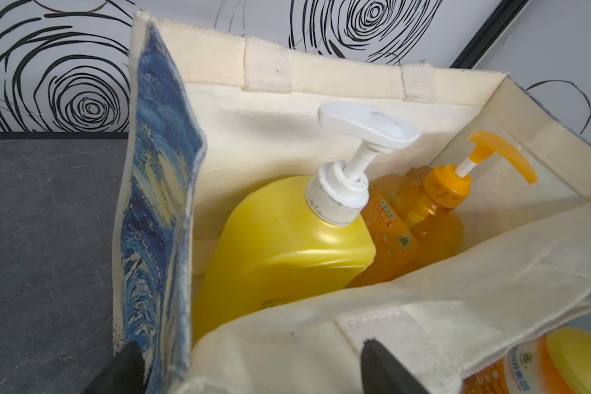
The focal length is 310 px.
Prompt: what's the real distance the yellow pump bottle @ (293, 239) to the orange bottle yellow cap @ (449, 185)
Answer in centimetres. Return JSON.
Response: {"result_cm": 16.9}

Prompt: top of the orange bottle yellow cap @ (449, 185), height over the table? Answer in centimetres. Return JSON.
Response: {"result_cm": 26.8}

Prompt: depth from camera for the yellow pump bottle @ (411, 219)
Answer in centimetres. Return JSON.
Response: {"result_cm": 30.0}

